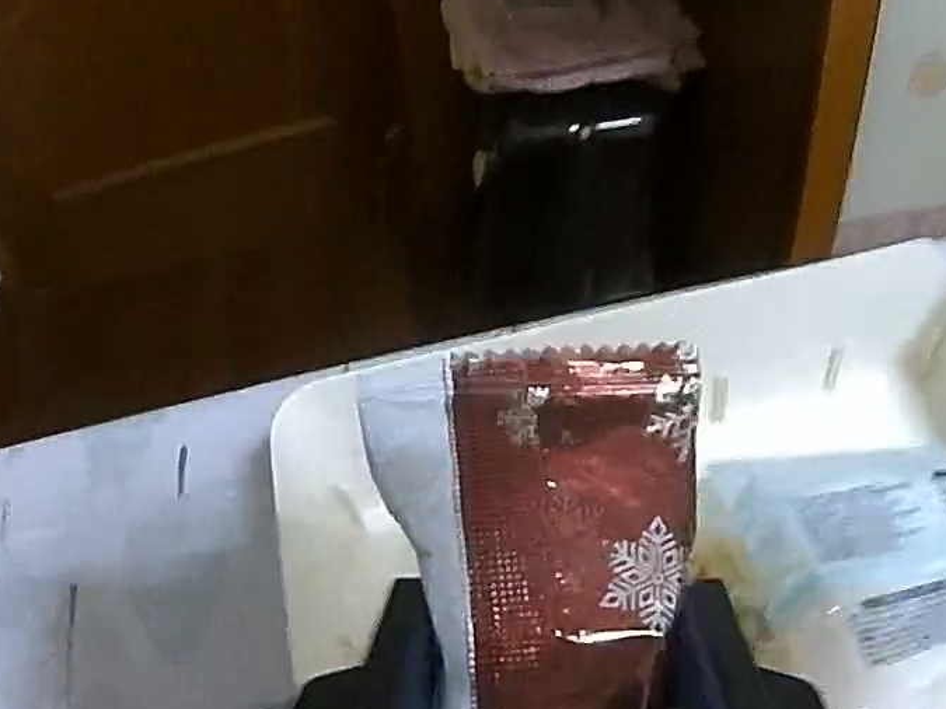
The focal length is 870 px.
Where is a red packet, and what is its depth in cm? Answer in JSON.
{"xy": [578, 492], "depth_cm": 11.8}
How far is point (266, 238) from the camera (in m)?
1.48
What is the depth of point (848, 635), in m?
0.28
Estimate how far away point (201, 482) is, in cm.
40.4
